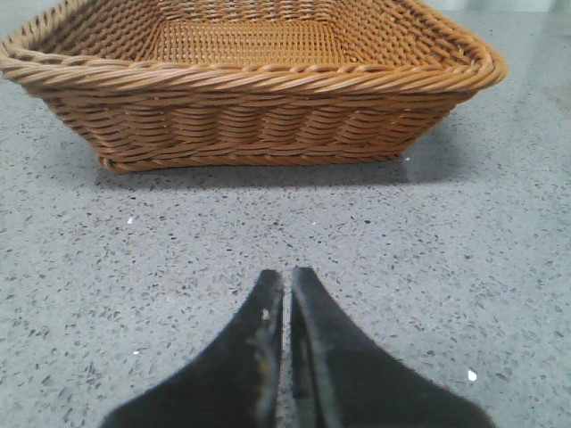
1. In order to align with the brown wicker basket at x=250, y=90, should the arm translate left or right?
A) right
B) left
B)
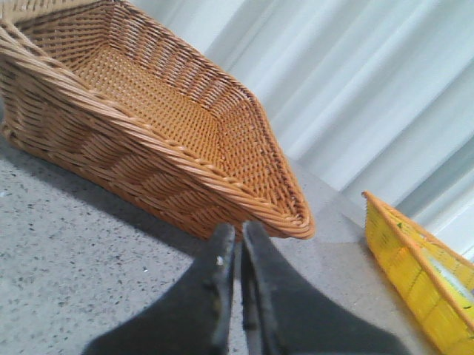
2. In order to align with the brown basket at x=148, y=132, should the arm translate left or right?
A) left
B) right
A)
